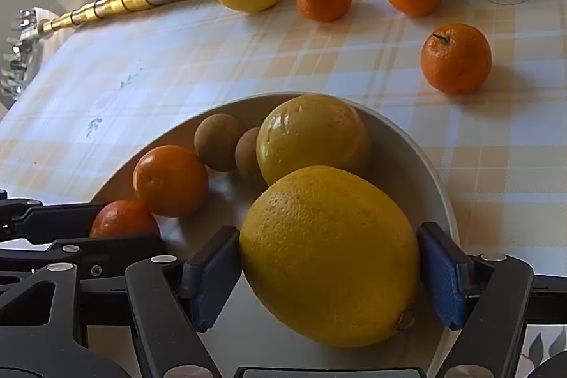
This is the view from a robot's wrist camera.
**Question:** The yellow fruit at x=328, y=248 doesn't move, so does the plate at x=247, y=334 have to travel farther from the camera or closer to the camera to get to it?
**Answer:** closer

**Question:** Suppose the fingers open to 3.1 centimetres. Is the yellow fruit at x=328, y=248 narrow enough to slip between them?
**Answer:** no

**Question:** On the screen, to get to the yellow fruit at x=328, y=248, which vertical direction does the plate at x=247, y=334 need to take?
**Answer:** up

